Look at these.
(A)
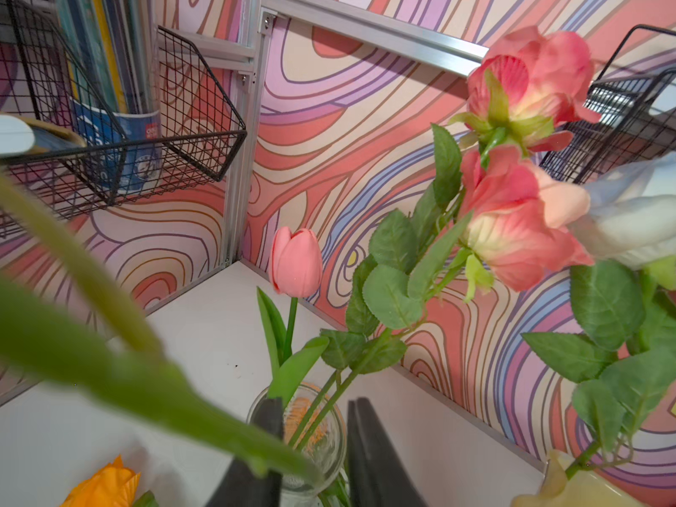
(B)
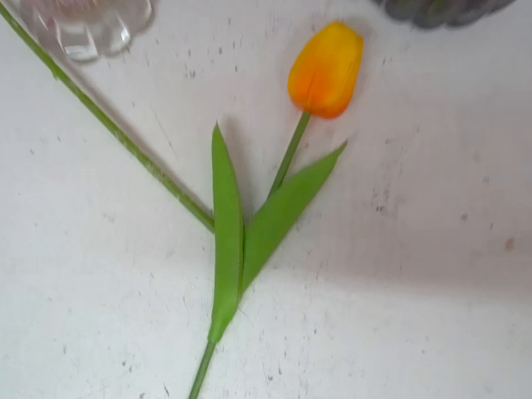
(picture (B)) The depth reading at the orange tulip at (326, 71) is 8 inches.
